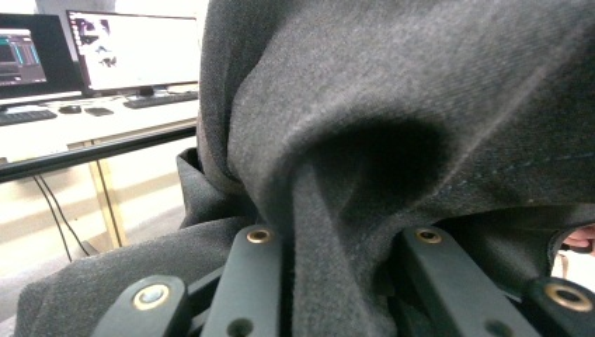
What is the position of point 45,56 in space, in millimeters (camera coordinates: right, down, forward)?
(-1057, -469, 1267)

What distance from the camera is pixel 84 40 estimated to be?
134.6cm

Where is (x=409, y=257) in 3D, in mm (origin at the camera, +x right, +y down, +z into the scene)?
(26, 21, 71)

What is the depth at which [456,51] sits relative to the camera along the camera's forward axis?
62 mm

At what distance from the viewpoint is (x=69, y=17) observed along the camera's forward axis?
128.7cm

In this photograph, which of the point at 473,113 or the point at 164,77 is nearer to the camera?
the point at 473,113

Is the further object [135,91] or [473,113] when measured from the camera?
[135,91]

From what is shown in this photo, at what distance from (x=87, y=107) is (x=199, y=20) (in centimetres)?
77.0

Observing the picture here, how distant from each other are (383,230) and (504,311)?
3.0cm

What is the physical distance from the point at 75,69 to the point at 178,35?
0.537m

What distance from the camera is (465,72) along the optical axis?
0.200 ft

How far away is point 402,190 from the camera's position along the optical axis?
7.6 cm

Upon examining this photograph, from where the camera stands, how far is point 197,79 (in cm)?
179.2

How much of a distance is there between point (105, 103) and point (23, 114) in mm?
311

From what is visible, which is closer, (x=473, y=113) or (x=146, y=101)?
(x=473, y=113)

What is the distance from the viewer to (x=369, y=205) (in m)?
0.076

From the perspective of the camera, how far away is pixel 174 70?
1.682 metres
